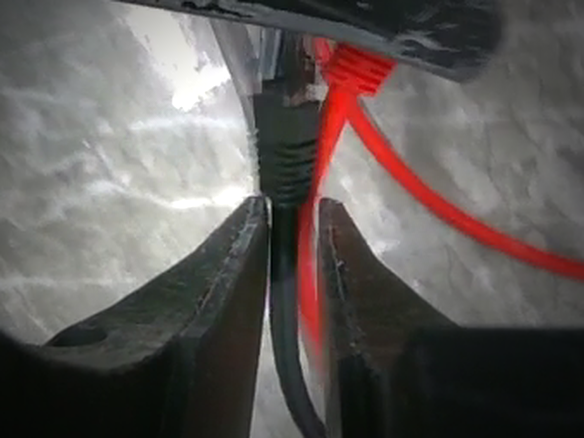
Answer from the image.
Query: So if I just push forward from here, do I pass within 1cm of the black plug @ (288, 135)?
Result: no
